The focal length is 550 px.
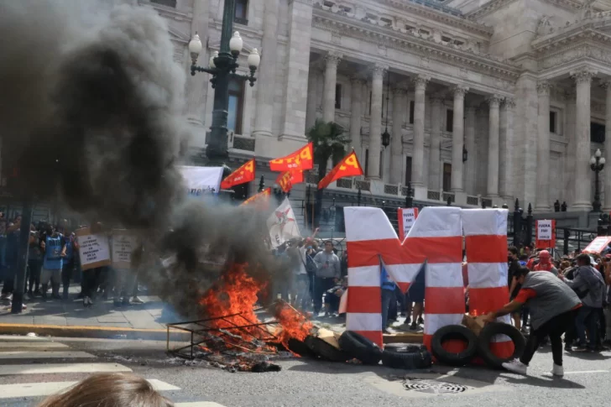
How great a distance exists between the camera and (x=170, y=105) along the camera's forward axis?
27.3 feet

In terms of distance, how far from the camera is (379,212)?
7.64 m

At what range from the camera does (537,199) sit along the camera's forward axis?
3838cm

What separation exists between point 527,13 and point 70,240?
37.3m

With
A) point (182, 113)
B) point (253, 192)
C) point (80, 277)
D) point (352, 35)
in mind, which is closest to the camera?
point (182, 113)

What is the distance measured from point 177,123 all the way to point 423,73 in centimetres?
2946

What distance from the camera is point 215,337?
725 cm

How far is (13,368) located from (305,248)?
274 inches

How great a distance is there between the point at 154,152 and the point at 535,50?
1462 inches

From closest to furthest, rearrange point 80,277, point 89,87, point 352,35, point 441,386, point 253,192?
point 441,386
point 89,87
point 80,277
point 253,192
point 352,35

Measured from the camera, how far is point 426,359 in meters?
7.05

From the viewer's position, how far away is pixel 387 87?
3816 cm

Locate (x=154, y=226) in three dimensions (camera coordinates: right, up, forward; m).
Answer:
(-2.24, -0.35, 8.10)

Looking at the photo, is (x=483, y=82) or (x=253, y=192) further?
(x=483, y=82)

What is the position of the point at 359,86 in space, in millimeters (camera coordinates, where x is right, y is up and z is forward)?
(3676, 7979, 37188)

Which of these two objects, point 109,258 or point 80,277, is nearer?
point 109,258

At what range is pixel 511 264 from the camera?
1107 centimetres

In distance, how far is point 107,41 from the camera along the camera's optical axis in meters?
7.54

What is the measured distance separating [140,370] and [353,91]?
33.0 meters

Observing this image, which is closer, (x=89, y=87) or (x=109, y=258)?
(x=89, y=87)

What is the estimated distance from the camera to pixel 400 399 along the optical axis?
211 inches

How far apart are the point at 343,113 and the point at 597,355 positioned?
95.1 ft

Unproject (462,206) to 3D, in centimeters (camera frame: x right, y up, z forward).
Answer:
(1040, -17, 3619)
